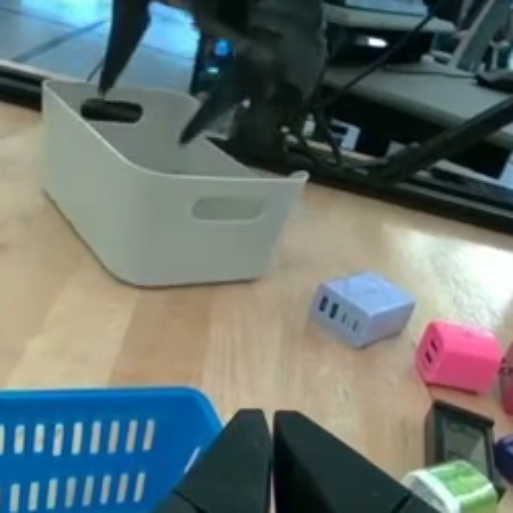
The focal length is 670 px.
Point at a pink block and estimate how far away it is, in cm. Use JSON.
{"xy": [458, 353], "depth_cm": 40.7}
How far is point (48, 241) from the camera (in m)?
0.468
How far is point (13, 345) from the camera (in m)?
0.356
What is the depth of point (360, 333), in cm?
43.3
